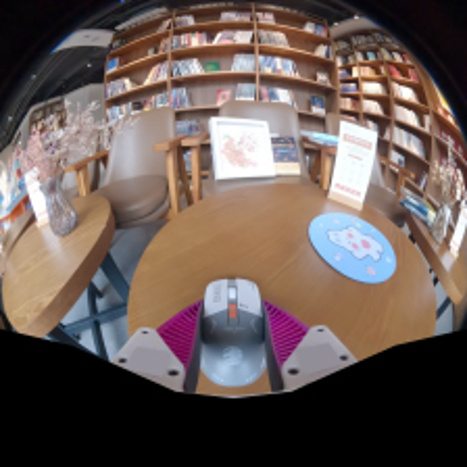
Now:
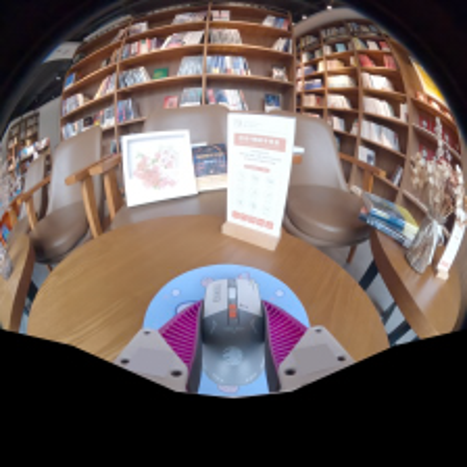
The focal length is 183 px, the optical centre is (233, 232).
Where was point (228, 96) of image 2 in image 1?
[279, 95]
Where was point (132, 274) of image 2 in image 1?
[280, 214]
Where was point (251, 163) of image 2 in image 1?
[352, 153]
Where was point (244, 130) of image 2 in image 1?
[349, 132]
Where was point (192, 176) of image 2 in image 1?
[272, 160]
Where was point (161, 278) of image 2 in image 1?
[304, 217]
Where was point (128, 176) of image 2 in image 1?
[217, 152]
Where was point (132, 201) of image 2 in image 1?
[220, 174]
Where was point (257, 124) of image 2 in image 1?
[357, 131]
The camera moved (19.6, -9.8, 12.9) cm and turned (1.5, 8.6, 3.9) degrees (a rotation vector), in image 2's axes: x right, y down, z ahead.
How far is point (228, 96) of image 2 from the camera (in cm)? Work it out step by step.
Same point in image 1: (279, 95)
Lens distortion: too large to triangulate
Depth ~ 130.2 cm
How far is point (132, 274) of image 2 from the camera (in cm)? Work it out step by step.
Same point in image 1: (280, 214)
Lens distortion: too large to triangulate
Depth ~ 24.8 cm
